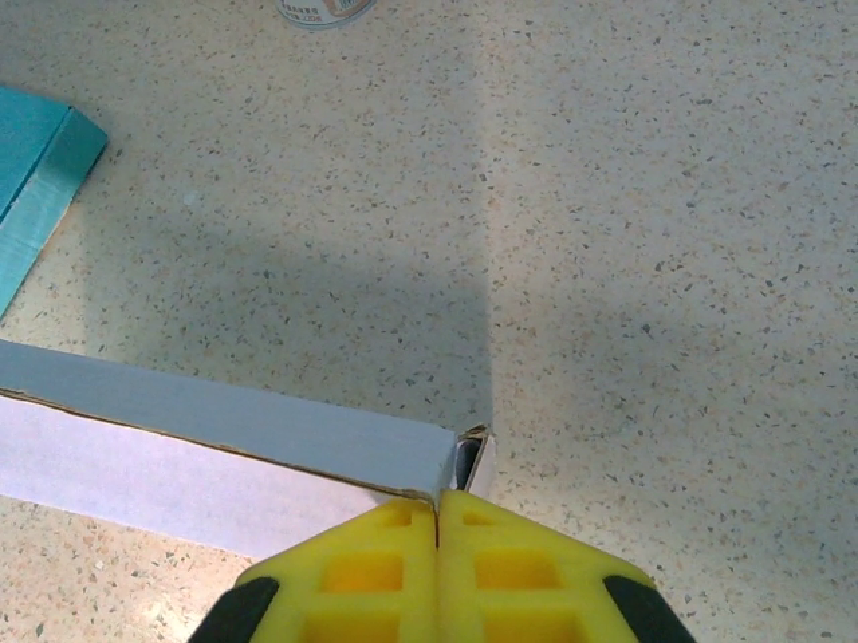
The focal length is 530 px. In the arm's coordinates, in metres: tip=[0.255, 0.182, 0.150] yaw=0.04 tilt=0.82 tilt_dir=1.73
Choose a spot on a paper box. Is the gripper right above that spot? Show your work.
Paper box: pixel (200, 462)
Going straight down, the gripper lands at: (482, 519)
Error right in the image ≈ -0.043 m
Error up in the image ≈ 0.011 m
Image right, in the arm's axes = (cos(yaw), sin(yaw)) = (cos(0.04), sin(0.04)) = (0.999, 0.040)
Image up, in the arm's axes = (-sin(yaw), cos(yaw)) = (-0.040, 0.999)
Move = error right × image right + error up × image up = -0.043 × (0.999, 0.040) + 0.011 × (-0.040, 0.999) = (-0.043, 0.009) m
New position = tip + move = (0.255, 0.182) + (-0.043, 0.009) = (0.212, 0.191) m
Length of the move = √((-0.043)² + 0.009²) = 0.044 m
Lined up (within 0.02 m)? 0.044 ≥ 0.02, so no
